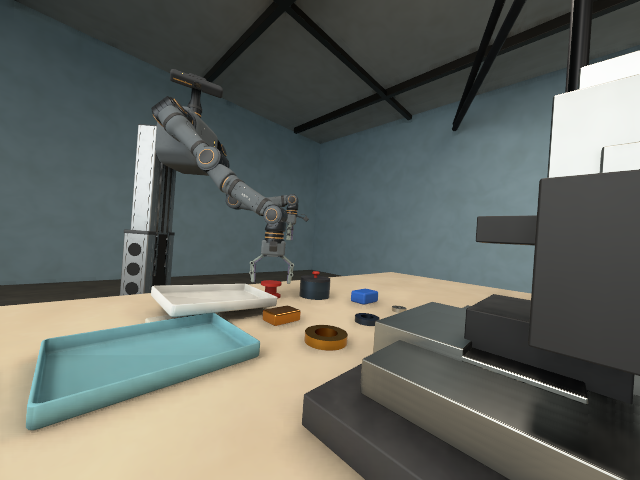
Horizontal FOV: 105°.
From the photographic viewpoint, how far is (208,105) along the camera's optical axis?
5.376m

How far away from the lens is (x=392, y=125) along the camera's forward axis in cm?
609.4

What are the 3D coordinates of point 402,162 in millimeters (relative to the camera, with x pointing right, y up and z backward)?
(1956, 1837, -5860)

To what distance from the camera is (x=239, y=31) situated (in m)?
3.717

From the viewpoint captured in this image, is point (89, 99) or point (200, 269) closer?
point (89, 99)

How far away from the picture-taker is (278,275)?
6181mm

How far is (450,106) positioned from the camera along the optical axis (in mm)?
5171

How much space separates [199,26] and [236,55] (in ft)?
1.903

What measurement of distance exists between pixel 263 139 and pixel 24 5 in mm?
4040

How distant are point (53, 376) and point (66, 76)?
18.798 feet

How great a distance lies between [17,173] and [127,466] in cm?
547.9

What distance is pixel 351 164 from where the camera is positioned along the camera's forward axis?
6928 millimetres

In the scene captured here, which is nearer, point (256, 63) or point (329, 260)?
point (256, 63)

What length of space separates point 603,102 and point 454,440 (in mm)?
364

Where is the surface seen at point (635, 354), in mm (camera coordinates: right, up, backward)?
(212, -77, -166)

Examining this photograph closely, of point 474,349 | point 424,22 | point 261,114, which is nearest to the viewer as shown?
point 474,349

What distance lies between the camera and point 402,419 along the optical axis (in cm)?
24.4

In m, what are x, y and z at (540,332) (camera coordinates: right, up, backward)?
(0.178, -0.075, -0.200)

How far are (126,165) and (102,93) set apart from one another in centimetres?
117.6

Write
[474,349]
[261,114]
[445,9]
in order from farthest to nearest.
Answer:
1. [261,114]
2. [445,9]
3. [474,349]

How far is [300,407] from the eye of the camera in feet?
0.992

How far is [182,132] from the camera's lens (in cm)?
90.5

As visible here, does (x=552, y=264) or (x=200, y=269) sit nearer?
(x=552, y=264)
